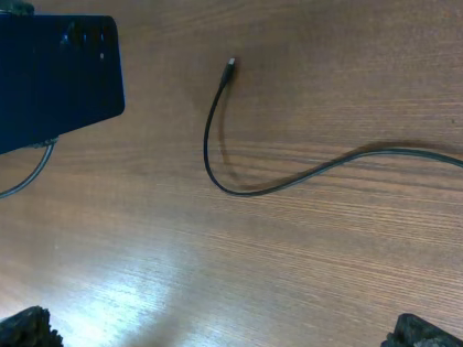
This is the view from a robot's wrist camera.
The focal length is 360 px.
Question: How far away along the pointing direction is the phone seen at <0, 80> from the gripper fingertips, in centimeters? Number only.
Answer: 13.9

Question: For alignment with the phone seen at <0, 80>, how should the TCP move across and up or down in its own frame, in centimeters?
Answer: 12.8 left and 4.8 up

